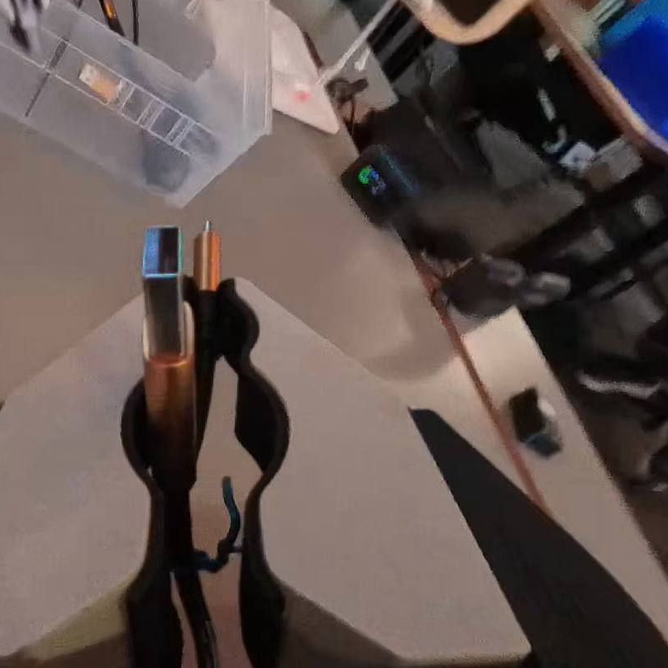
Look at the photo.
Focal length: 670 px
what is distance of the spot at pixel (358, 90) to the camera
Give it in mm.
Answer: About 868 millimeters
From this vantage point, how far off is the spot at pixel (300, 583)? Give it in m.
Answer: About 0.071 meters
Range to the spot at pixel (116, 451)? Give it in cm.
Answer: About 8.5 centimeters
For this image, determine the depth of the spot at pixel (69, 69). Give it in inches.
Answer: About 15.9 inches
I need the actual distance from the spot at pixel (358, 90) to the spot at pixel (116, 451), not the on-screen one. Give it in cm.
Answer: About 85.0 centimeters
